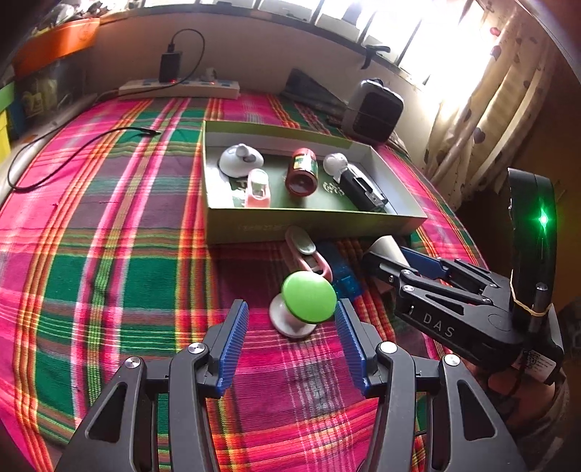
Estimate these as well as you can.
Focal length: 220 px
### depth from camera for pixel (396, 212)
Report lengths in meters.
0.272 m

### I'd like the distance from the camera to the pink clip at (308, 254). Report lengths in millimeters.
152 mm

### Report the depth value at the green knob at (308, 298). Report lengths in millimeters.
122 mm

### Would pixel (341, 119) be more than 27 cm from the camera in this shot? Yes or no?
yes

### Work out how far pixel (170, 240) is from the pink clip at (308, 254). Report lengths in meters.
0.100 m

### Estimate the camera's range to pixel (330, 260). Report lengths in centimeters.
16.8 cm

